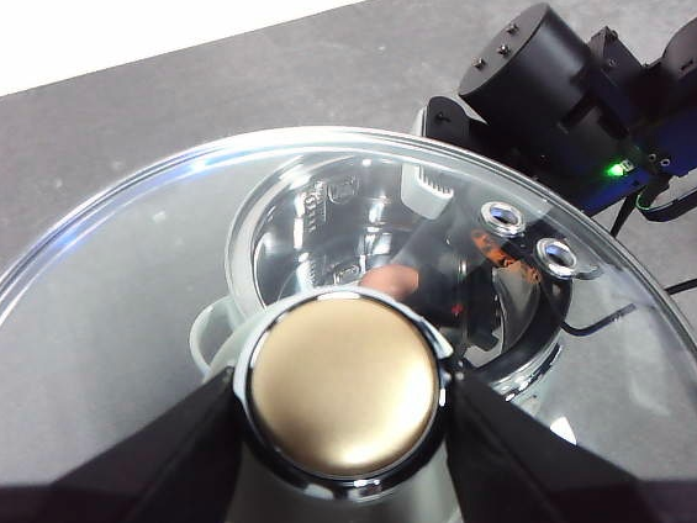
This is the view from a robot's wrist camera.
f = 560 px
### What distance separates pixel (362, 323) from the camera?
~11.2 cm.

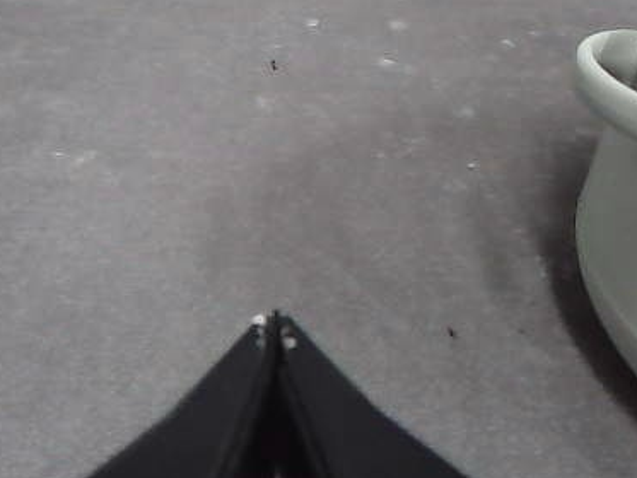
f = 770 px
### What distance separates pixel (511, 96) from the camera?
~48.8 cm.

